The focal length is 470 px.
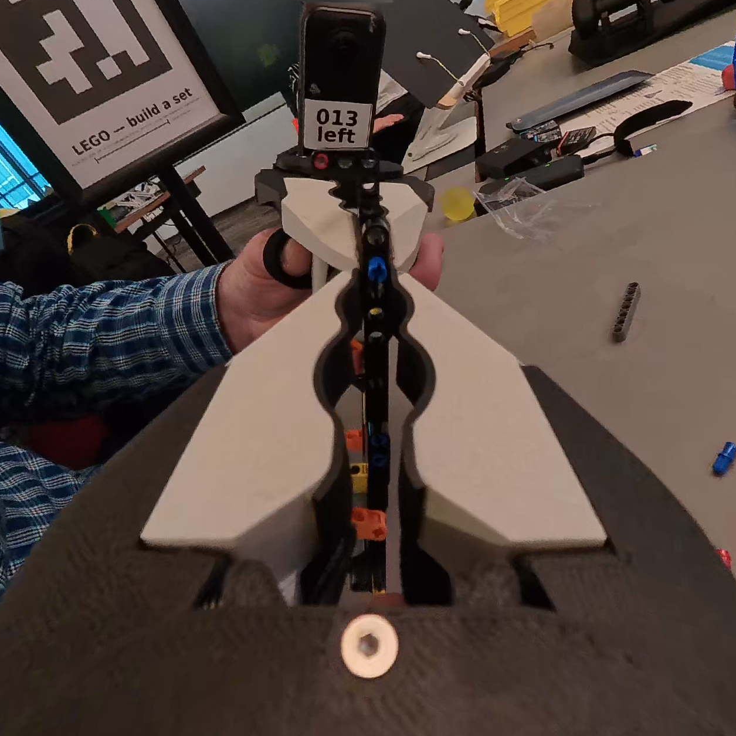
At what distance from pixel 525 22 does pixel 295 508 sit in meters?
1.84

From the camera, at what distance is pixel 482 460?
76mm

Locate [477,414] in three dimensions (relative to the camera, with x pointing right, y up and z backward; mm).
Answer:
(19, -8, -84)

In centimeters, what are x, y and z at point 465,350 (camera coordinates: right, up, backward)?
(2.1, 0.4, -9.9)

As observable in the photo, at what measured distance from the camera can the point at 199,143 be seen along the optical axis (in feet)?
1.96

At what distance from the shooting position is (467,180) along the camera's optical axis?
28.51 inches

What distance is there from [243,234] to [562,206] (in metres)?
4.13

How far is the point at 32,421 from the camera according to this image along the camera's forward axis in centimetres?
42.6

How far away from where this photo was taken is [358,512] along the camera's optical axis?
14.2 cm

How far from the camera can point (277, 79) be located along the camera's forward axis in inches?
131.62

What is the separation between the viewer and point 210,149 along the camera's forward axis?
4653 millimetres

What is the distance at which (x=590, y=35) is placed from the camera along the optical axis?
0.84 m

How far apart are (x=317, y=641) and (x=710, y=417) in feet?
0.86

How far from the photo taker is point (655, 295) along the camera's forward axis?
323 millimetres

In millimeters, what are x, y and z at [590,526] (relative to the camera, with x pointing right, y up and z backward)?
(31, -22, -68)

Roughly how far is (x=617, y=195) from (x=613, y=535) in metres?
0.47
